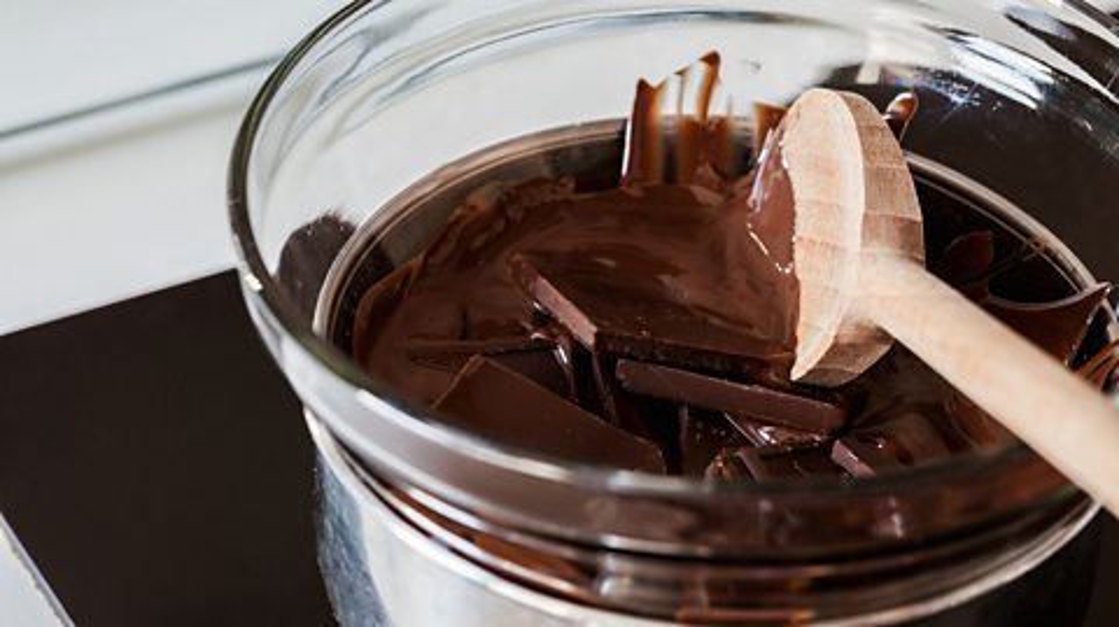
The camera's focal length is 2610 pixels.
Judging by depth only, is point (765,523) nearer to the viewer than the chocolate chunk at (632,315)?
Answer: yes
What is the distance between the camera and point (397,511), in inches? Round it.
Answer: 19
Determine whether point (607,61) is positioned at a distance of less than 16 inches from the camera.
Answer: no
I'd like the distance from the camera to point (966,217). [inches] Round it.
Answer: 22
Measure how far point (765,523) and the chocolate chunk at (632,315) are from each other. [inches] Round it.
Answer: 4
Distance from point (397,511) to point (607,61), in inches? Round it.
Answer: 6
